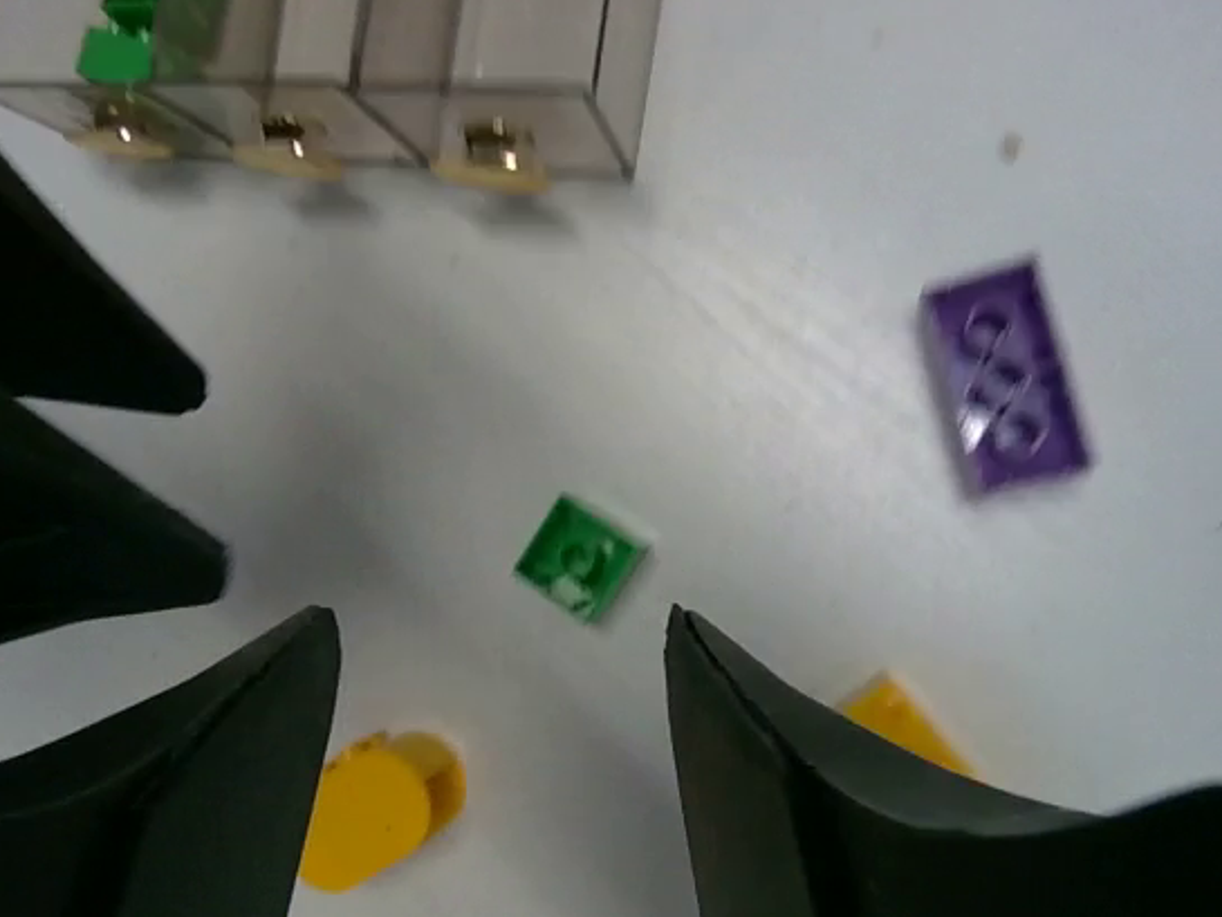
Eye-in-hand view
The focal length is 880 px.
**Question:** How long is it, the purple lego at [1003, 377]? Use a full sentence.
**Answer:** The longest measurement of the purple lego at [1003, 377] is around 6.4 centimetres.

**Question:** Tell me which of the green lego at [117, 45] and the purple lego at [1003, 377] sits nearer to the lens. Use a full sentence.
**Answer:** In the depth comparison of the green lego at [117, 45] and the purple lego at [1003, 377], the closer one is the purple lego.

**Question:** Would the purple lego at [1003, 377] go between two walls 1.7 centimetres apart? Answer yes or no.
**Answer:** no

